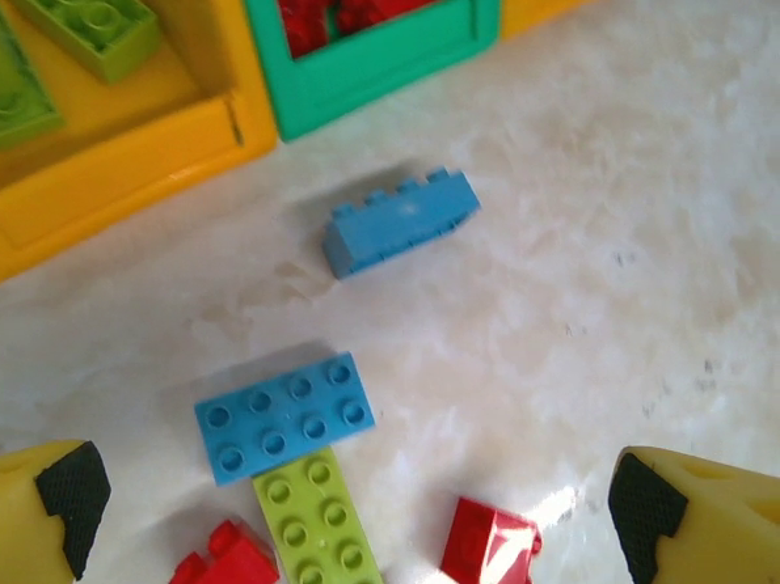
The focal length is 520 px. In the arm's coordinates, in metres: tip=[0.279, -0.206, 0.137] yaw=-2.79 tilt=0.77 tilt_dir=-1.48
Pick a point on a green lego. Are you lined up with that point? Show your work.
Green lego: pixel (303, 494)
Where the gripper would land if lowered vertically: (285, 449)
Error right in the image ≈ 0.007 m
Error up in the image ≈ -0.016 m
Image right, in the arm's axes = (cos(yaw), sin(yaw)) = (cos(-2.79), sin(-2.79)) = (-0.939, -0.344)
Image up, in the arm's axes = (-sin(yaw), cos(yaw)) = (0.344, -0.939)
Move = error right · image right + error up · image up = 0.007 · (-0.939, -0.344) + (-0.016) · (0.344, -0.939) = (-0.012, 0.013) m
New position = tip + move = (0.279, -0.206) + (-0.012, 0.013) = (0.267, -0.193) m
Length of the move = √((-0.012)² + 0.013²) = 0.018 m
Lined up (within 0.02 m)? 0.018 < 0.02, so yes
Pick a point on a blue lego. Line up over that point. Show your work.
Blue lego: pixel (260, 427)
Where the gripper would land if lowered vertically: (285, 449)
Error right in the image ≈ -0.010 m
Error up in the image ≈ 0.008 m
Image right, in the arm's axes = (cos(yaw), sin(yaw)) = (cos(-2.79), sin(-2.79)) = (-0.939, -0.344)
Image up, in the arm's axes = (-sin(yaw), cos(yaw)) = (0.344, -0.939)
Move = error right · image right + error up · image up = -0.010 · (-0.939, -0.344) + 0.008 · (0.344, -0.939) = (0.012, -0.004) m
New position = tip + move = (0.279, -0.206) + (0.012, -0.004) = (0.291, -0.210) m
Length of the move = √(0.012² + (-0.004)²) = 0.013 m
Lined up before the move (within 0.02 m)? 0.013 < 0.02, so yes
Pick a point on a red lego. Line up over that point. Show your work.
Red lego: pixel (493, 545)
Where the gripper would land if lowered vertically: (285, 449)
Error right in the image ≈ 0.080 m
Error up in the image ≈ -0.035 m
Image right, in the arm's axes = (cos(yaw), sin(yaw)) = (cos(-2.79), sin(-2.79)) = (-0.939, -0.344)
Image up, in the arm's axes = (-sin(yaw), cos(yaw)) = (0.344, -0.939)
Move = error right · image right + error up · image up = 0.080 · (-0.939, -0.344) + (-0.035) · (0.344, -0.939) = (-0.087, 0.005) m
New position = tip + move = (0.279, -0.206) + (-0.087, 0.005) = (0.192, -0.201) m
Length of the move = √((-0.087)² + 0.005²) = 0.087 m
Lined up before the move (within 0.02 m)? 0.087 ≥ 0.02, so no
